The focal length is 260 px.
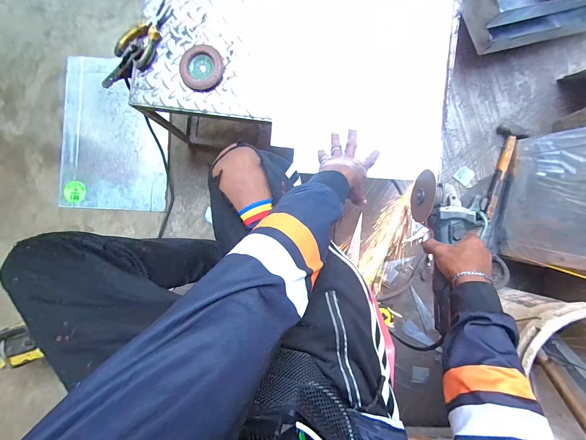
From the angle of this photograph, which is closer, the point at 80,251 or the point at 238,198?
the point at 238,198

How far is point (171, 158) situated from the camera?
2.803 feet

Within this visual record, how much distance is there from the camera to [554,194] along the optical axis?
694 mm

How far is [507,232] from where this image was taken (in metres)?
0.806

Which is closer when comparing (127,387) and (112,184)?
(127,387)

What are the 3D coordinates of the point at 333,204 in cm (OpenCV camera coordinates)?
(5.1, -1.9, 33.6)

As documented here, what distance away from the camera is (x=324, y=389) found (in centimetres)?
29.5

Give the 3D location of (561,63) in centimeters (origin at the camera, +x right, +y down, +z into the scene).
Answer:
(84.6, -49.1, 83.3)

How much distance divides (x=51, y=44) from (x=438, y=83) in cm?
118.7

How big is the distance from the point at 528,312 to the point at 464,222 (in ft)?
0.950

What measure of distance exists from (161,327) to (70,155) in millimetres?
957

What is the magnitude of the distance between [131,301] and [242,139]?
57.7 cm

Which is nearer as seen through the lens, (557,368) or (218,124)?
(557,368)

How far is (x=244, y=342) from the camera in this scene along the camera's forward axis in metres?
0.177

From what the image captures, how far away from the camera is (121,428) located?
0.126 meters

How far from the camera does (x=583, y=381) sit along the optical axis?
0.550m

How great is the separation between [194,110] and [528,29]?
0.944m

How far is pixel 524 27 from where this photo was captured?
2.436 ft

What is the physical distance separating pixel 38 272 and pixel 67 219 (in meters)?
0.583

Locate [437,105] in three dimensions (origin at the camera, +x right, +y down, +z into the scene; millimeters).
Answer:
(295, -234, 541)

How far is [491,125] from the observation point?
0.830 metres

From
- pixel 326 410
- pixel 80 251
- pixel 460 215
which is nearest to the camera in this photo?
pixel 326 410

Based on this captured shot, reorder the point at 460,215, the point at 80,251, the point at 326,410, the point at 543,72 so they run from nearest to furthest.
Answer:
the point at 326,410, the point at 80,251, the point at 460,215, the point at 543,72
